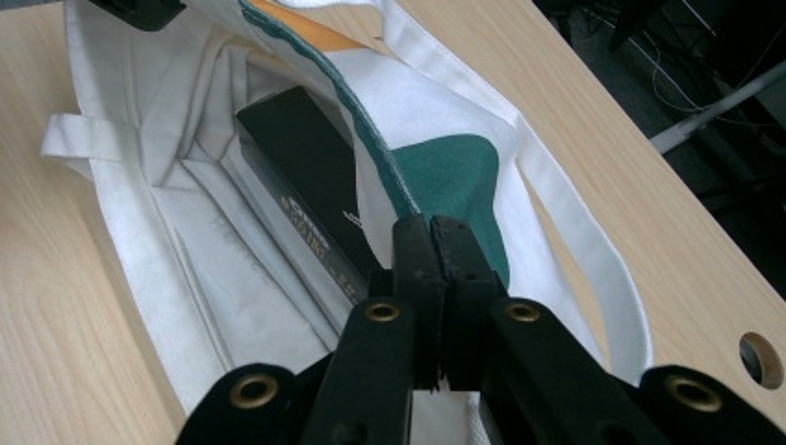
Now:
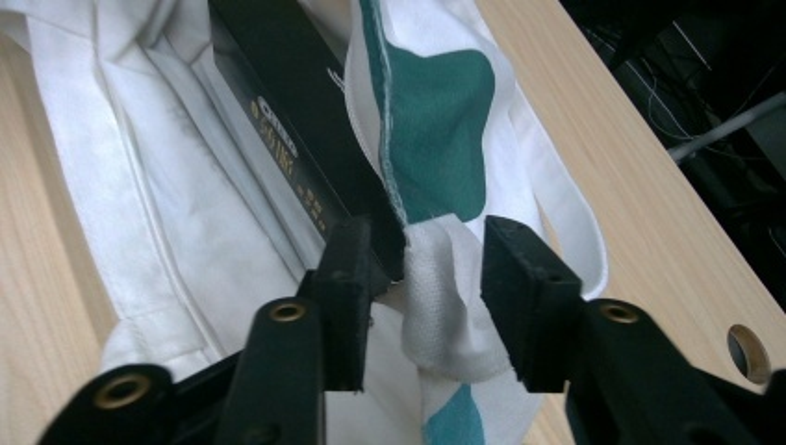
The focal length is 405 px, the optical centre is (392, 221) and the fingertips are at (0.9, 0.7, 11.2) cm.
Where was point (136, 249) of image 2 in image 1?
[198, 353]
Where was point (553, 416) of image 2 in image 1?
out of view
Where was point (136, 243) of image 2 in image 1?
[197, 348]
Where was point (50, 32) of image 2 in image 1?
[108, 167]
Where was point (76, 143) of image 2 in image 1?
[140, 266]
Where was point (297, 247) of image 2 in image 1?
[334, 323]
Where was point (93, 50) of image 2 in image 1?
[142, 174]
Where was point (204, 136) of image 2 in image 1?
[243, 238]
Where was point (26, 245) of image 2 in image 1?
[109, 354]
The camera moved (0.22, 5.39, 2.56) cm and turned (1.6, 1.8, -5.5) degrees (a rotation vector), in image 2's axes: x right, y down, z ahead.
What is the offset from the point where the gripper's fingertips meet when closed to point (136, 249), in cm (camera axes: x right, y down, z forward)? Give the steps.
Match in image 1: (198, 353)
Lens distortion: small
Without the rotation = (198, 353) rotated by (-1.6, -1.8, 5.5) degrees = (168, 347)
Disparity in y = 347 - 249 = 98 px
Pixels from centre = 347 - 221 = 126 px
Depth = (focal length * move down - pixels from centre * move ahead) / disparity = (405 * 5.39 - 126 * 2.56) / 98 = (2182.95 - 322.56) / 98 = 1860.39 / 98 = 19.0 cm
Right of the camera = (x - centre x) * depth / focal length = (136 - 392) * 19.0 / 405 = -12.0 cm
Down from the camera = (y - centre y) * depth / focal length = (249 - 221) * 19.0 / 405 = 1.3 cm
From the fingertips = (right, down, depth) - fingertips = (-12.0, 1.3, 19.0) - (0.9, 0.7, 11.2) = (-12.9, 0.6, 7.8) cm
Is that point where the fingertips would close? no
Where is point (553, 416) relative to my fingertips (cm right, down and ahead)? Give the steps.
Match in image 1: out of view, so can't triangulate
Estimated depth: about 25.8 cm
Right of the camera: about 10.4 cm
Down from the camera: about 12.5 cm
From the fingertips = (right, down, depth) - fingertips = (10.4, 12.5, 25.8) - (0.9, 0.7, 11.2) = (9.5, 11.8, 14.6) cm
Is that point where the fingertips would close? no
